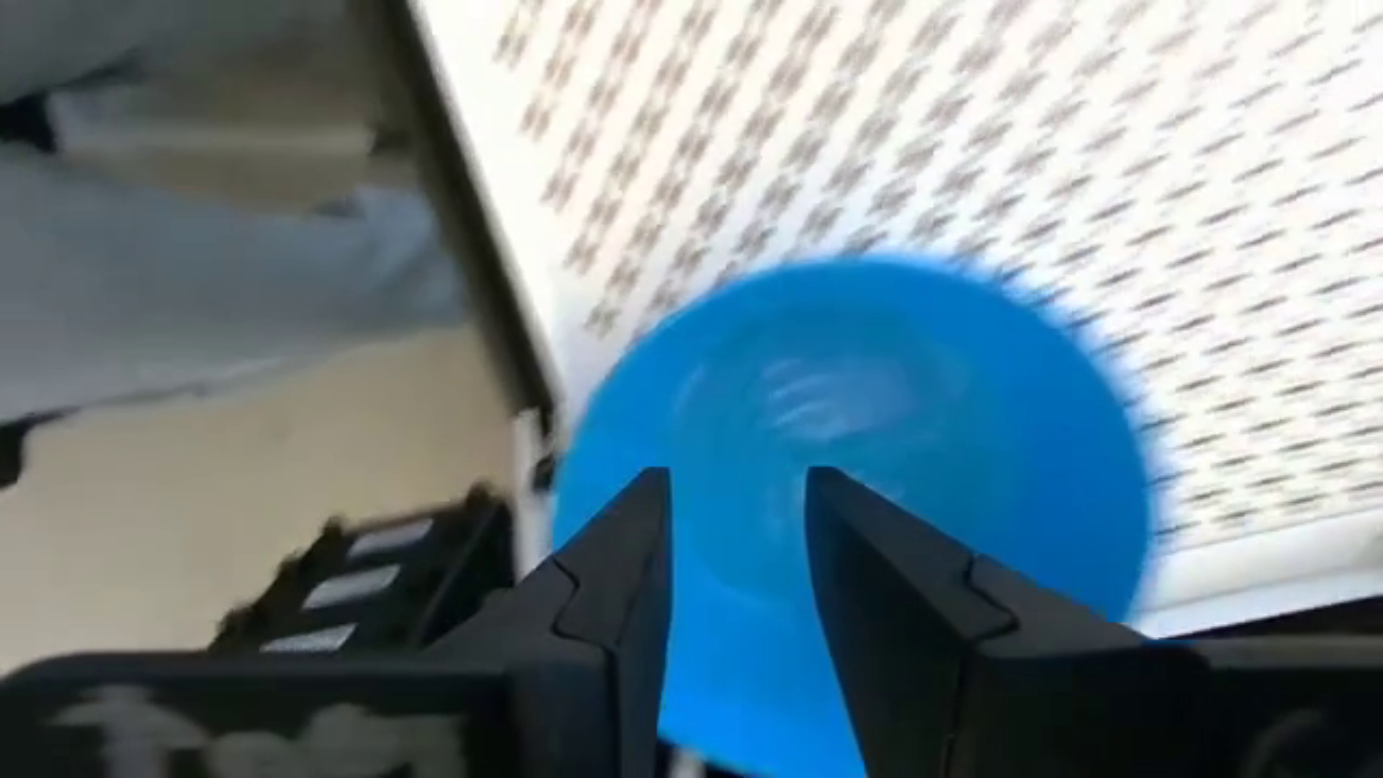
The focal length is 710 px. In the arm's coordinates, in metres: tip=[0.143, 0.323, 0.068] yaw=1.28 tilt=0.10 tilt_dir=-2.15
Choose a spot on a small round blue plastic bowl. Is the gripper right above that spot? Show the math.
Small round blue plastic bowl: pixel (867, 366)
Going straight down, the gripper lands at: (758, 381)
Offset right in the image ≈ 0.026 m
Offset up in the image ≈ 0.004 m
Image right, in the arm's axes = (cos(yaw), sin(yaw)) = (cos(1.28), sin(1.28)) = (0.287, 0.958)
Image up, in the arm's axes = (-sin(yaw), cos(yaw)) = (-0.958, 0.287)
Move = offset right × image right + offset up × image up = 0.026 × (0.287, 0.958) + 0.004 × (-0.958, 0.287) = (0.004, 0.026) m
Goal = tip + move = (0.143, 0.323) + (0.004, 0.026) = (0.147, 0.349) m
Distance to move = √(0.004² + 0.026²) = 0.026 m
Lined up (within 0.02 m)? 0.026 ≥ 0.02, so no
